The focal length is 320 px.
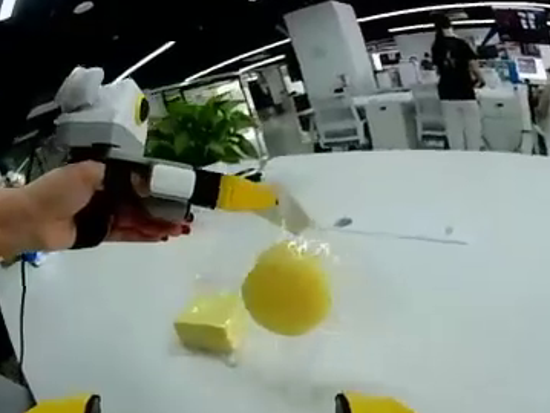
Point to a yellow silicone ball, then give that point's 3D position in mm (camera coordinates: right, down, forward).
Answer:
(287,288), at (10, 62, 243)

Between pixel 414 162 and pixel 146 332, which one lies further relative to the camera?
pixel 414 162

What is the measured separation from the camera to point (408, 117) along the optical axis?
2938 millimetres

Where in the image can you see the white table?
(521, 308)

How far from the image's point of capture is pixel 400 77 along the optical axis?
497.5 cm

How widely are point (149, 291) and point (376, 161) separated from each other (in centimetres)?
79.5

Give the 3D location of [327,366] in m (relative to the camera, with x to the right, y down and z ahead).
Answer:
(0.061, 0.167, 0.314)

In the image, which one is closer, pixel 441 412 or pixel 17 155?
pixel 441 412

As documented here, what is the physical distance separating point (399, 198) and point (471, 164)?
0.328m

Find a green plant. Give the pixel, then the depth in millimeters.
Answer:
(204, 133), 857 millimeters

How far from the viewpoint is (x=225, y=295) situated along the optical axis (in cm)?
41.9

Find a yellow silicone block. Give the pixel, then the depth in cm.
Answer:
[213, 325], 36.1 cm

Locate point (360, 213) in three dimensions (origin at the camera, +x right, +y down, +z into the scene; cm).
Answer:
(18.0, 1.0, 66.3)

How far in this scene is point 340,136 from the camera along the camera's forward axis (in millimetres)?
3365

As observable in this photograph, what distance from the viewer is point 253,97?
5.605 meters

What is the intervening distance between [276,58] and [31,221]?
5842 millimetres

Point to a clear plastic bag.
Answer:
(290,240)

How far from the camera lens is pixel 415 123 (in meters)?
2.999

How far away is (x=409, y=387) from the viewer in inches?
10.20

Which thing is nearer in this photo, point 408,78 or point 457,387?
point 457,387

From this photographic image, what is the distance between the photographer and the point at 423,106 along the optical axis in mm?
2823

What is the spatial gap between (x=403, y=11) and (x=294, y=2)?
1.992 m
